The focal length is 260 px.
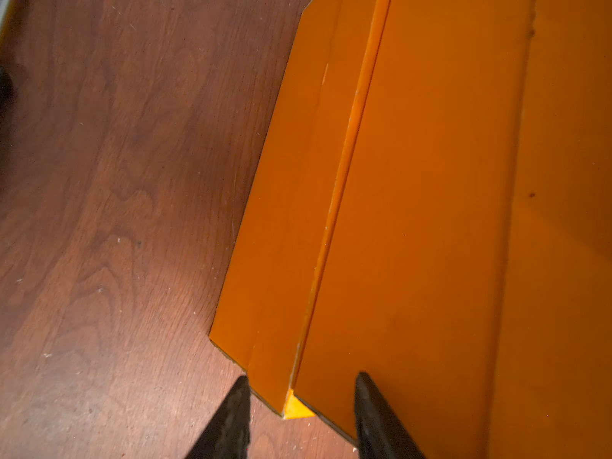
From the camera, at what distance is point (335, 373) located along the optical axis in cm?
11.0

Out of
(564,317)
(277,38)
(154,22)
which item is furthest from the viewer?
(277,38)

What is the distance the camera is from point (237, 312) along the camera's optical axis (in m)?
0.181

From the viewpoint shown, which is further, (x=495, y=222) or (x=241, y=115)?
(x=241, y=115)

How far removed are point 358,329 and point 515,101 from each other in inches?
3.81

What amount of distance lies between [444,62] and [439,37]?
1.7cm

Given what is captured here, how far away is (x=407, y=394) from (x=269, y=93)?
0.821 feet

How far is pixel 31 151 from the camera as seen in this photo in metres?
0.150

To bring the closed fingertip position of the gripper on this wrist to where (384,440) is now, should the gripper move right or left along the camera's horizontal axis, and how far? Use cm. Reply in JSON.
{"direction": "right", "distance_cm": 2.0}

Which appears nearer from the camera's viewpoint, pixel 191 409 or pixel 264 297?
pixel 264 297

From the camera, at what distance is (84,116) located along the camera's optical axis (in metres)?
0.165

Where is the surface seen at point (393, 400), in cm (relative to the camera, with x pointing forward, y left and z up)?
(8.9, -3.1, -5.7)

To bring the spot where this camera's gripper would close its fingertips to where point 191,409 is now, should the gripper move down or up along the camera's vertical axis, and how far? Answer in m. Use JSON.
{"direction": "down", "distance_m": 0.083}

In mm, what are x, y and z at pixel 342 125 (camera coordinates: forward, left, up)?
(151, -21, 56)

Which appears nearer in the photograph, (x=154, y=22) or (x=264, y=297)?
(x=264, y=297)

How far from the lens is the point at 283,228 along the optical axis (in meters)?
0.169

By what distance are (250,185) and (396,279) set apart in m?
0.170

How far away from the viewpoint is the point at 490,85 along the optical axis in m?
0.097

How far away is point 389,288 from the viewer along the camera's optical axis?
104 mm

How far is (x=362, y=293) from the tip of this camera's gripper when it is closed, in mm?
40

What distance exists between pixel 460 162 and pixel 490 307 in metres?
0.050

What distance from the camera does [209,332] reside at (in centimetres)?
21.1

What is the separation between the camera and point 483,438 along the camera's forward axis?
6.9cm

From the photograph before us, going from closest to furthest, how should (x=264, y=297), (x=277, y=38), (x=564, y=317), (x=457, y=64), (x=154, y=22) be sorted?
(x=564, y=317) < (x=457, y=64) < (x=264, y=297) < (x=154, y=22) < (x=277, y=38)

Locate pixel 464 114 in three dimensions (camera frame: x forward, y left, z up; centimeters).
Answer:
(10.2, -6.2, 4.2)

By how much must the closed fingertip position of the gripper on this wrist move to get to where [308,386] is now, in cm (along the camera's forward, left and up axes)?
(2.3, -0.1, -1.6)

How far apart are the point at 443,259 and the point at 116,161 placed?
203mm
